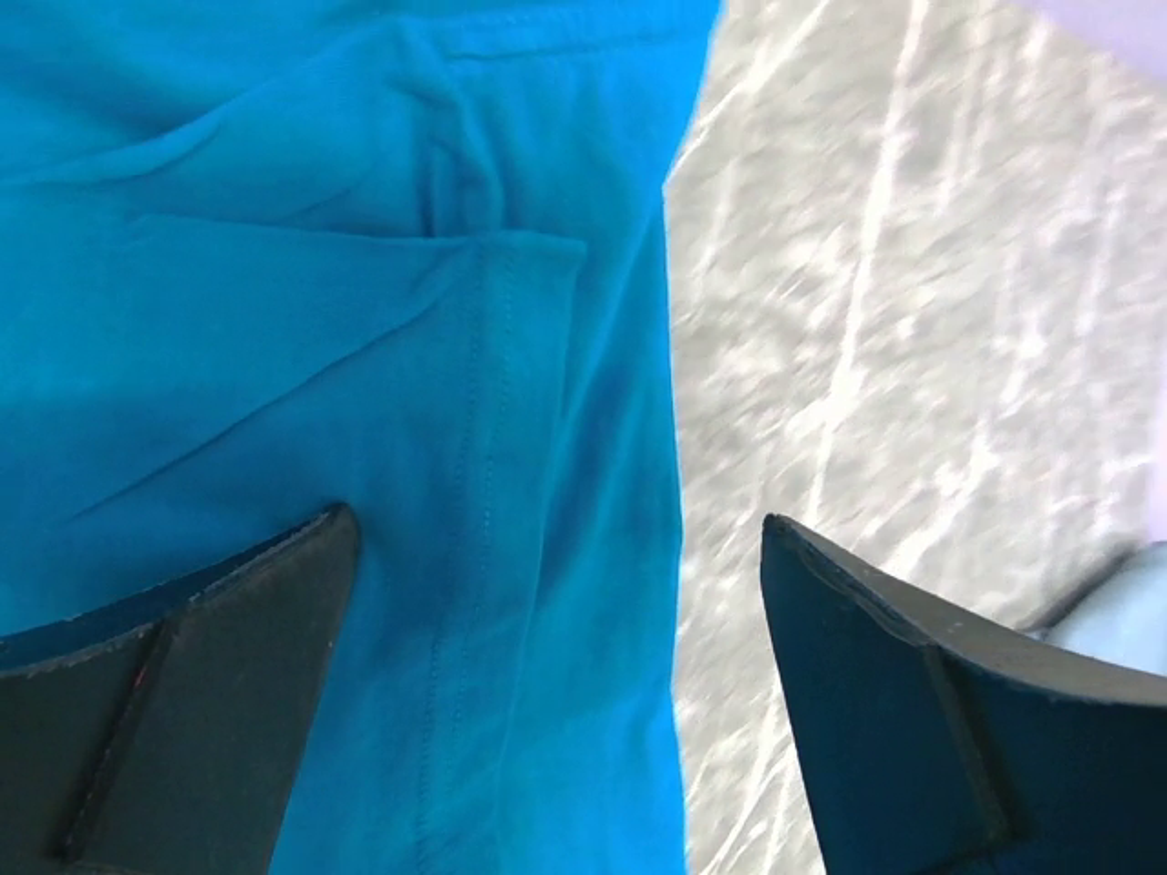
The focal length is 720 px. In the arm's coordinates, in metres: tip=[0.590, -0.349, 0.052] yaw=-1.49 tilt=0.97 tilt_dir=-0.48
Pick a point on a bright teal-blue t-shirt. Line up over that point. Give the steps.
Bright teal-blue t-shirt: pixel (334, 247)
Where the gripper would land: (495, 508)
Offset right in the picture ~ -0.036 m
Offset up in the picture ~ 0.057 m
Picture right, in the arm's axes = (cos(yaw), sin(yaw)) = (cos(-1.49), sin(-1.49)) = (0.081, -0.997)
Picture up, in the arm's axes = (-sin(yaw), cos(yaw)) = (0.997, 0.081)
Move = offset right * picture right + offset up * picture up = -0.036 * (0.081, -0.997) + 0.057 * (0.997, 0.081) = (0.054, 0.041) m
Target = tip + move = (0.590, -0.349) + (0.054, 0.041) = (0.644, -0.308) m
Length of the move = sqrt(0.054**2 + 0.041**2) = 0.068 m
Lined up before the move (within 0.02 m)? 0.068 >= 0.02, so no
